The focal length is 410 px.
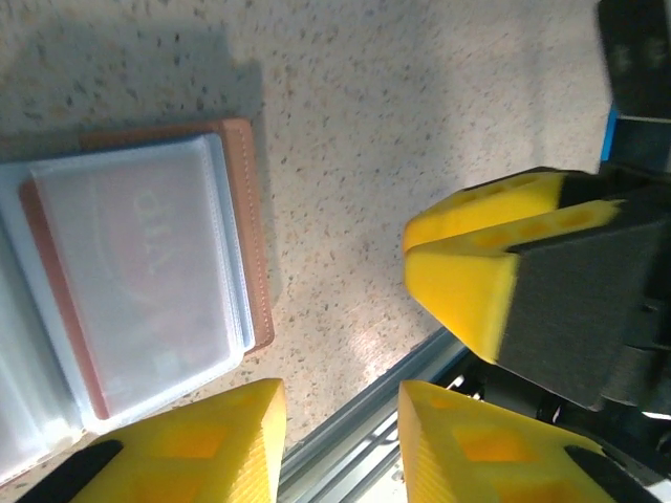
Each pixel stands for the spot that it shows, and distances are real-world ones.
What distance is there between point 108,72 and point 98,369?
3.79 inches

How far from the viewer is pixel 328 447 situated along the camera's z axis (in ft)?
0.89

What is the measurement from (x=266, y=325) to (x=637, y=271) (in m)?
0.14

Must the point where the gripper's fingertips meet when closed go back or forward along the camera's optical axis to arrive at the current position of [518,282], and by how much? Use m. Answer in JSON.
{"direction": "forward", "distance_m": 0.018}

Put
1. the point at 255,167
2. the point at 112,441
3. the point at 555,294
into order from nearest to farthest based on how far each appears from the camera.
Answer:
the point at 112,441 < the point at 555,294 < the point at 255,167

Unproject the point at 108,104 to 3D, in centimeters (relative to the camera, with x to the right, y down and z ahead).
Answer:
(-7.3, -4.7, 12.9)

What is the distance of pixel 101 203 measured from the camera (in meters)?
0.12

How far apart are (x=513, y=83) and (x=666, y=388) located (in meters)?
0.24

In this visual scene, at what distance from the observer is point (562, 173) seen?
15.5 cm

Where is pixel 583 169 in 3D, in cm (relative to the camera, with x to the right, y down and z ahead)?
(27.9, -9.2, 45.5)

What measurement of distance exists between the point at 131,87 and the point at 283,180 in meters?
0.07

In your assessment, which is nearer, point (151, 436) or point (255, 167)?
point (151, 436)

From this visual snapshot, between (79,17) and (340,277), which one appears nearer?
(79,17)

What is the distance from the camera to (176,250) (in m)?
0.14

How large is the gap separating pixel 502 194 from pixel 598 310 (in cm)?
5.9

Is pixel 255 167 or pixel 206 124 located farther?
pixel 255 167

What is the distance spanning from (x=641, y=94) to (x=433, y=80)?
0.410 ft

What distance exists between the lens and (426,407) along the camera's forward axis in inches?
2.95

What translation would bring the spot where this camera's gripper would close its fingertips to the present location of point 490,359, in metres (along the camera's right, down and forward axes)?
(0.045, -0.002, 0.028)

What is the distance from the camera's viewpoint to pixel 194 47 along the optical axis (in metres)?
0.14

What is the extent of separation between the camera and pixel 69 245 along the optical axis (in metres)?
0.12

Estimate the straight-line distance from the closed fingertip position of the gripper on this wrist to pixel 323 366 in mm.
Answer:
150

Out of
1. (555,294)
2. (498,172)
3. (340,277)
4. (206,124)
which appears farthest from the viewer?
(498,172)

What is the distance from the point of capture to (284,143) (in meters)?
0.18

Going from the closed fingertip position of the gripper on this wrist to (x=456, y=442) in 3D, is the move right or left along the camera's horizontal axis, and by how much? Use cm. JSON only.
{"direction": "right", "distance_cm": 1.8}

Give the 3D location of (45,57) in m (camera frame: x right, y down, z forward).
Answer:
(-0.083, -0.055, 0.116)

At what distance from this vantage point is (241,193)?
16.4 centimetres
